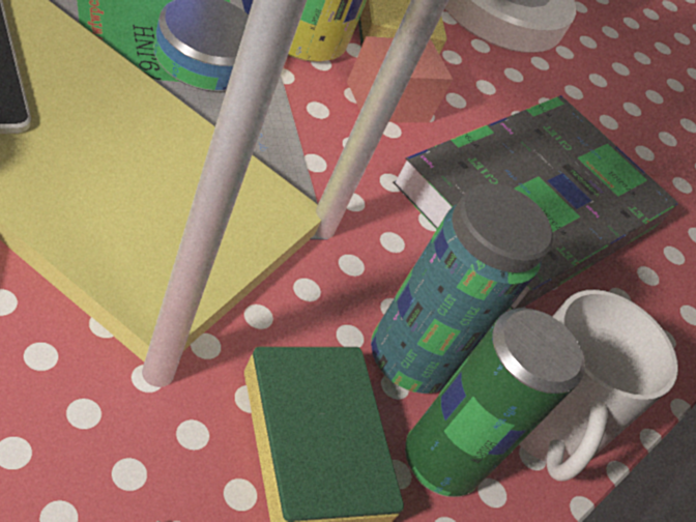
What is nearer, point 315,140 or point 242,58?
point 242,58

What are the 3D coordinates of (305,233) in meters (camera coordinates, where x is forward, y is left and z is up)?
(0.644, 0.030, 0.019)

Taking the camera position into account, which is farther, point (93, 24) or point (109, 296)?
point (93, 24)

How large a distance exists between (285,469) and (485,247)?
16.6cm

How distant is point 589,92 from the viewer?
0.915 meters

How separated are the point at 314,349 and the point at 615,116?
477 millimetres

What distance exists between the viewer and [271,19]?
0.351 metres

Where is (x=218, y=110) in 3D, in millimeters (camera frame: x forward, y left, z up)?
(720, 103, 119)

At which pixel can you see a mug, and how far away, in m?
(615,360), 0.628 m

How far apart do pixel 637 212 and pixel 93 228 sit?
1.451ft

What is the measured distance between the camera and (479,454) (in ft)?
1.717

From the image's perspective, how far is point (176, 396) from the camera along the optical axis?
54.9 centimetres

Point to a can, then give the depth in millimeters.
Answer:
(200, 41), 710 millimeters

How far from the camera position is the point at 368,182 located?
726 mm

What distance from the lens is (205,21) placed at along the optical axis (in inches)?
28.67

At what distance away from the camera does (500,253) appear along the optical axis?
1.652 feet

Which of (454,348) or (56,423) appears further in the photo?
(454,348)

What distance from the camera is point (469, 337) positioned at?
55.7 centimetres

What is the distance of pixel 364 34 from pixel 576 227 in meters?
0.265
